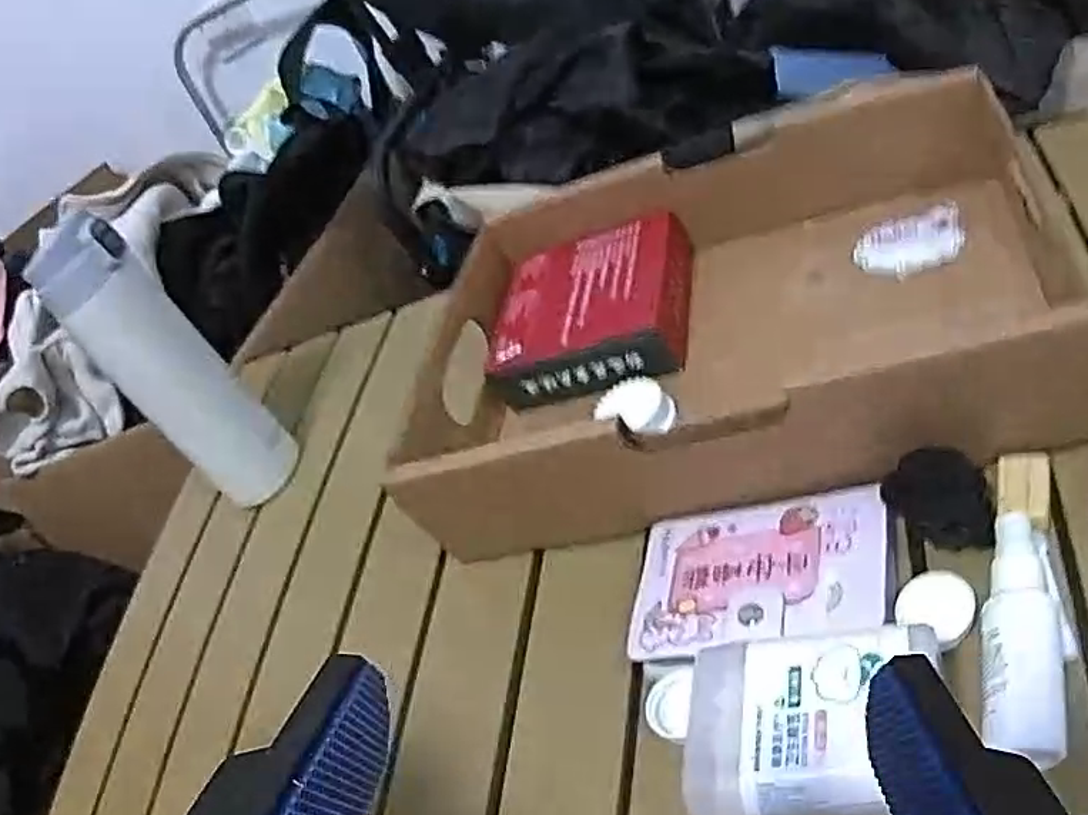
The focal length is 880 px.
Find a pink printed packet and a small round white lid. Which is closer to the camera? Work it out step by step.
Pink printed packet: pixel (766, 570), depth ≈ 33.8 cm
Small round white lid: pixel (937, 609), depth ≈ 30.0 cm
Comparison: 30.0 < 33.8
Closer to the camera: small round white lid
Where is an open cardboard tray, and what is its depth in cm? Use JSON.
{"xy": [759, 456], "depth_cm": 34.9}
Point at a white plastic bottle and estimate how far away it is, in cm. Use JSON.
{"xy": [787, 741], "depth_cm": 25.7}
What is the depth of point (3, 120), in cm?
112.2
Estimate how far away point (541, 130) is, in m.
0.69
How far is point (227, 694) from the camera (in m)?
0.44
